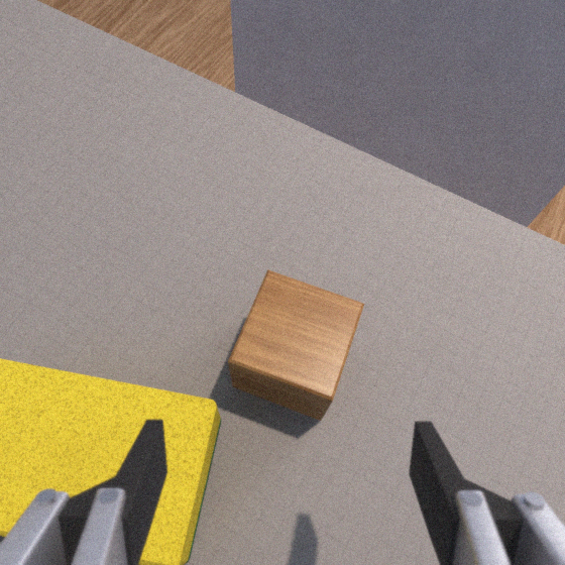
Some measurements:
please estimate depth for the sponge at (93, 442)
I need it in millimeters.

I'd estimate 226 mm.

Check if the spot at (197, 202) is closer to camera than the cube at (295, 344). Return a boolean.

False

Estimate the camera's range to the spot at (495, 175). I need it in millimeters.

Its depth is about 777 mm.

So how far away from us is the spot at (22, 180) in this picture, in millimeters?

About 329 mm.

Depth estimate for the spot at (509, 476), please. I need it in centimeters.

I'd say 26.3 cm.

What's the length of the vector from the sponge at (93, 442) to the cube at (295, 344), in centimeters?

That's roughly 9.9 cm.

